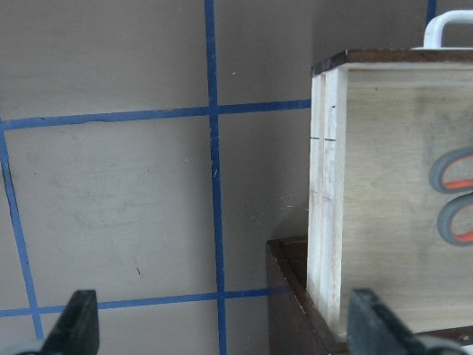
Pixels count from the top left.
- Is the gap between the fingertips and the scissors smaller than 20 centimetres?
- No
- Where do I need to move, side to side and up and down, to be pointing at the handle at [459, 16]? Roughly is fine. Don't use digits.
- Right nineteen centimetres and up fourteen centimetres
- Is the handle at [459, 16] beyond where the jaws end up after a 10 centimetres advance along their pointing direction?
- Yes
